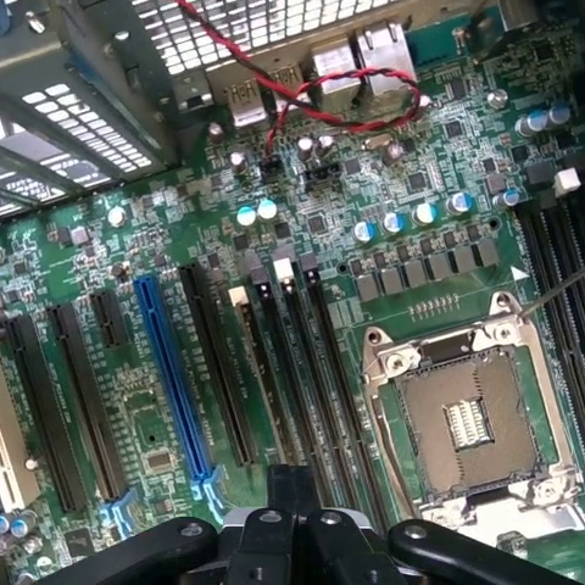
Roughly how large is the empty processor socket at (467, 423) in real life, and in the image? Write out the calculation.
Real span: about 5.6 cm
Opposite edges: (451, 363), (486, 489)
Apparent span = sqrt((486 - 451)^2 + (489 - 363)^2) = 131 px
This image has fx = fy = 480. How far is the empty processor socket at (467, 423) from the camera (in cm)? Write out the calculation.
Distance = focal length * real span / apparent span = 480 * 5.6 / 131 = 20.5 cm
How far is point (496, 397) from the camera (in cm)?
20.4
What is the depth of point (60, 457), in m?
0.210
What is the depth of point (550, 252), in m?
0.199
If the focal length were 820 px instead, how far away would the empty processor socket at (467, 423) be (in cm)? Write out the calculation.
Distance = focal length * real span / apparent span = 820 * 5.6 / 131 = 35.1 cm
